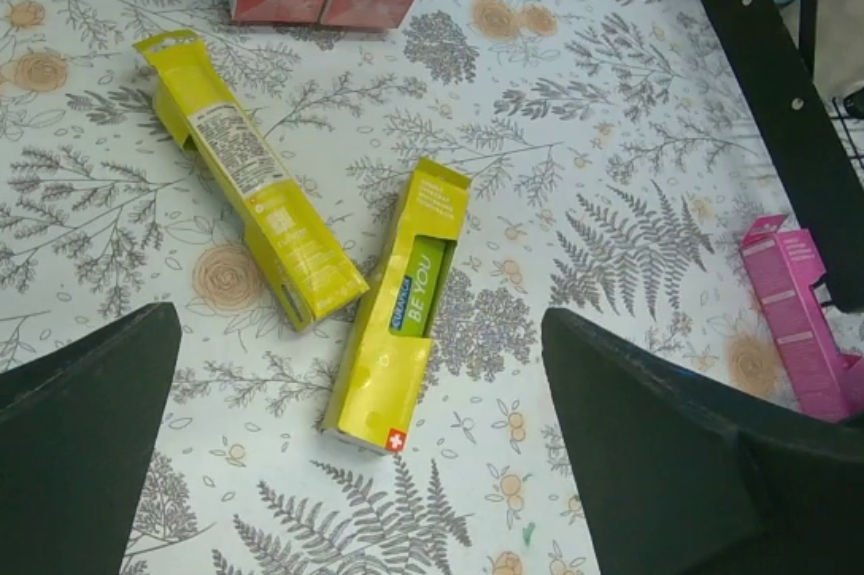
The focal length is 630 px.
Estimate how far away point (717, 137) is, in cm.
50.5
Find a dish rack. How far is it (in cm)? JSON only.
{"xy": [818, 148], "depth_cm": 44.4}
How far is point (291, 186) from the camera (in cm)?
33.5
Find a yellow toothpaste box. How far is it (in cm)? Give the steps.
Location: (300, 256)
Opposite edges: (157, 36), (334, 311)
Apparent span = sqrt((334 - 157)^2 + (311 - 36)^2) = 327 px
Real span: about 17.9 cm
Distance from the camera = focal length * real span / apparent span = 630 * 17.9 / 327 = 34.5 cm
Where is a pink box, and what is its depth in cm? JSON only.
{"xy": [833, 382], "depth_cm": 41.9}
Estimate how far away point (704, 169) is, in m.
0.488
